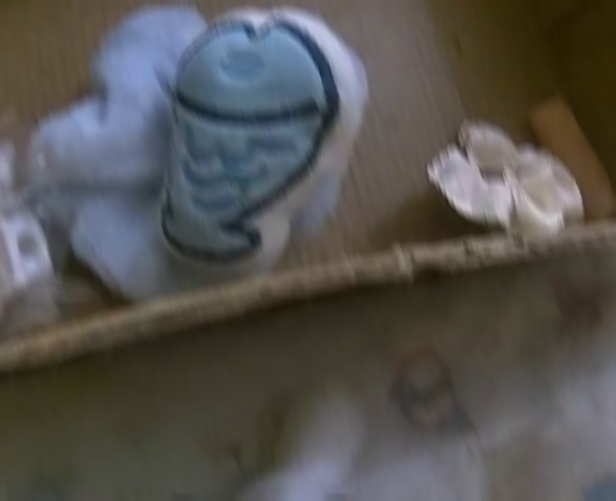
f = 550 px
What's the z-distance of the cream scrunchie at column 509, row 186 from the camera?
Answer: The depth is 6.1 inches.
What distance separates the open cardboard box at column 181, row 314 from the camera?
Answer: The camera is 2.5 inches from the open cardboard box at column 181, row 314.
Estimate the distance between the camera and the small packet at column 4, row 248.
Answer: The depth is 4.8 inches.
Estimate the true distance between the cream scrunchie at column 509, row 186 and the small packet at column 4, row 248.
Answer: My estimate is 5.5 inches.
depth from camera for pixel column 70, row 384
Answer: The depth is 5.1 inches.
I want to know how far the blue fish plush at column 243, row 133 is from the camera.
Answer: It's roughly 4.5 inches from the lens.
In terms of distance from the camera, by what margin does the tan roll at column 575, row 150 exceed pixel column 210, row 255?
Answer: That's about 2.8 inches.
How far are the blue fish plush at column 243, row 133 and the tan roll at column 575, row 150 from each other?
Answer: Close to 5.8 inches.
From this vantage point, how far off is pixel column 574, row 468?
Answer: It's roughly 5.5 inches from the lens.
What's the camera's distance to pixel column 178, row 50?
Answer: 5.4 inches.
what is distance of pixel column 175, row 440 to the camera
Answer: About 5.1 inches.
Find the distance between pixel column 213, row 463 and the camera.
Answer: Looks like 5.0 inches.
